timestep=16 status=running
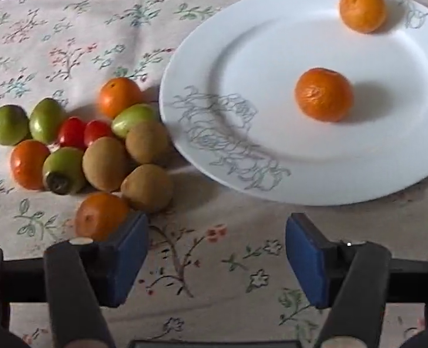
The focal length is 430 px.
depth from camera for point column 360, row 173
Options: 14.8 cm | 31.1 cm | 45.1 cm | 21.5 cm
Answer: 21.5 cm
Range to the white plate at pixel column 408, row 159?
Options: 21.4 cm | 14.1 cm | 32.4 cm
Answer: 21.4 cm
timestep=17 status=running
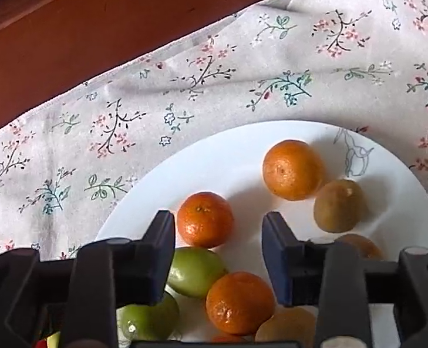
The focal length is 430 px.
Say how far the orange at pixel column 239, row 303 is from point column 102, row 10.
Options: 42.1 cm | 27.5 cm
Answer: 27.5 cm
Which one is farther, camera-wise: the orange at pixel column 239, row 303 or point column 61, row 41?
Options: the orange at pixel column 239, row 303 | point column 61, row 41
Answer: point column 61, row 41
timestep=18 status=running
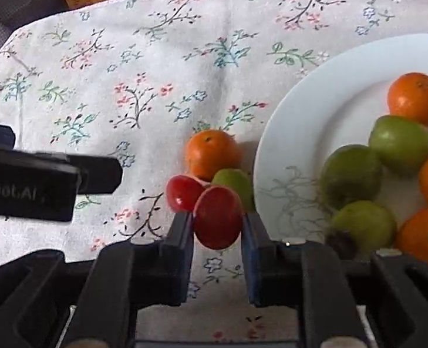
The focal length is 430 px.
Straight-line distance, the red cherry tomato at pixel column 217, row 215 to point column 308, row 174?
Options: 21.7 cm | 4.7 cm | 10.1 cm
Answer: 10.1 cm
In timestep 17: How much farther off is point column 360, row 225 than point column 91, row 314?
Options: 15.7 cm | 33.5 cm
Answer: 15.7 cm
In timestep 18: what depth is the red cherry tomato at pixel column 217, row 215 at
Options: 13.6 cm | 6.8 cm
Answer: 13.6 cm
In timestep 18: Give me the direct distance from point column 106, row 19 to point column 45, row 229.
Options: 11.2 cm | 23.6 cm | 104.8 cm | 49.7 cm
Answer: 23.6 cm
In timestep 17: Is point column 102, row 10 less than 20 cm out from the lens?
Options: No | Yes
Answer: No
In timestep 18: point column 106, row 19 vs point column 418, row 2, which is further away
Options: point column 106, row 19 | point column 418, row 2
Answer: point column 106, row 19
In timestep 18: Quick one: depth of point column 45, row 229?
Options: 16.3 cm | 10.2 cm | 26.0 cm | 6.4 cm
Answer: 26.0 cm
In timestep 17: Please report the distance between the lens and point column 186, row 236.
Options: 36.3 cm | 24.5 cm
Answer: 24.5 cm
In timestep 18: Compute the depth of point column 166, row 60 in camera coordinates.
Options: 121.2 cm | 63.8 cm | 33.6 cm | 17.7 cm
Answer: 33.6 cm
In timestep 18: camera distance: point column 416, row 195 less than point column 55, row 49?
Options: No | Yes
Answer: Yes
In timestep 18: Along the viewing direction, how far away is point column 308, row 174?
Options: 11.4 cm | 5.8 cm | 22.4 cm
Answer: 22.4 cm
